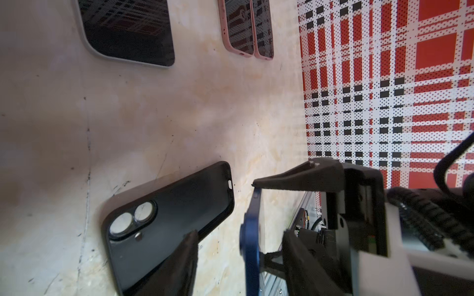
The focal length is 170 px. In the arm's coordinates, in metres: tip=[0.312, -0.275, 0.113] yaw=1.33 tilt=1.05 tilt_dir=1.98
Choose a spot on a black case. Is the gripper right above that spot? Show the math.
Black case: pixel (193, 204)
Where the gripper would land: (146, 212)
Offset right in the image ≈ 0.051 m
Offset up in the image ≈ -0.003 m
Image right, in the arm's axes = (cos(yaw), sin(yaw)) = (cos(1.33), sin(1.33)) = (0.238, 0.971)
Image up, in the arm's axes = (-sin(yaw), cos(yaw)) = (-0.971, 0.238)
Move = offset right * image right + offset up * image up = 0.051 * (0.238, 0.971) + (-0.003) * (-0.971, 0.238) = (0.015, 0.049) m
Goal = tip + move = (0.312, -0.275) + (0.015, 0.049) = (0.327, -0.226) m
Length of the move = sqrt(0.015^2 + 0.049^2) = 0.051 m
Lined up (within 0.02 m)? 0.051 >= 0.02, so no
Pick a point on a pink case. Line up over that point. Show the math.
Pink case: pixel (223, 14)
Where the gripper would land: (146, 212)
Offset right in the image ≈ 0.083 m
Offset up in the image ≈ 0.232 m
Image right, in the arm's axes = (cos(yaw), sin(yaw)) = (cos(1.33), sin(1.33)) = (0.238, 0.971)
Image up, in the arm's axes = (-sin(yaw), cos(yaw)) = (-0.971, 0.238)
Move = offset right * image right + offset up * image up = 0.083 * (0.238, 0.971) + 0.232 * (-0.971, 0.238) = (-0.206, 0.136) m
Goal = tip + move = (0.312, -0.275) + (-0.206, 0.136) = (0.106, -0.139) m
Length of the move = sqrt((-0.206)^2 + 0.136^2) = 0.247 m
Lined up before moving (within 0.02 m)? 0.247 >= 0.02, so no
